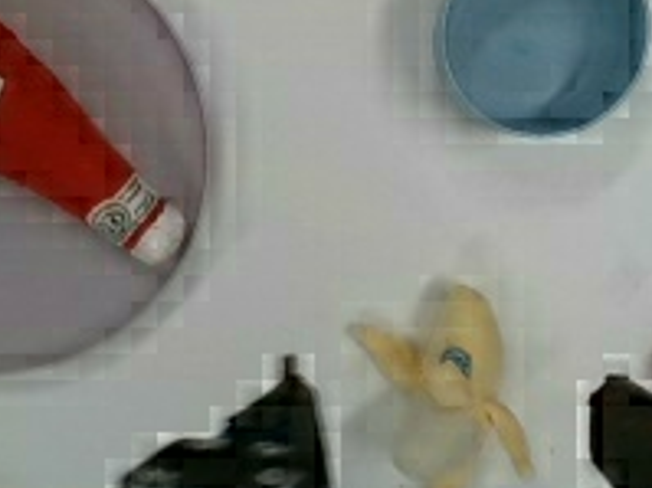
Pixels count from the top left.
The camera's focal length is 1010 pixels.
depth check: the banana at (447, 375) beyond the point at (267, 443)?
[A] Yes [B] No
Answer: A
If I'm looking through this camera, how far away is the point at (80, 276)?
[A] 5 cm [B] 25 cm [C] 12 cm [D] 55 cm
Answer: D
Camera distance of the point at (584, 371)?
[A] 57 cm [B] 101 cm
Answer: A
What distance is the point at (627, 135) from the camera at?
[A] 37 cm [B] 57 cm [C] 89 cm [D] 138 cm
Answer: B
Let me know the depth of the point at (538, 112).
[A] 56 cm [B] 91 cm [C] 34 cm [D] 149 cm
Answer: A
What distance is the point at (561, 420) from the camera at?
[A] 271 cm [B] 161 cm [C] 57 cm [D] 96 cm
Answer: C
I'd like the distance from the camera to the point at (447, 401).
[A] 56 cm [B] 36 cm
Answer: A
